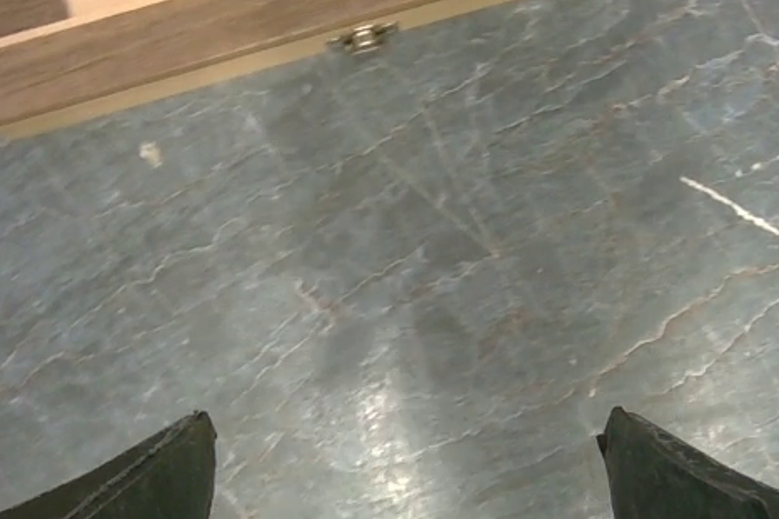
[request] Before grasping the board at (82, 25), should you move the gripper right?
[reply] No.
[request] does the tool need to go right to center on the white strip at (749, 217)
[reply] Yes.
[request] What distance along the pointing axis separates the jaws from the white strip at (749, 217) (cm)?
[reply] Approx. 12.7 cm.
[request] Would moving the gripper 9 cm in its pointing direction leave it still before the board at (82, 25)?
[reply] Yes.
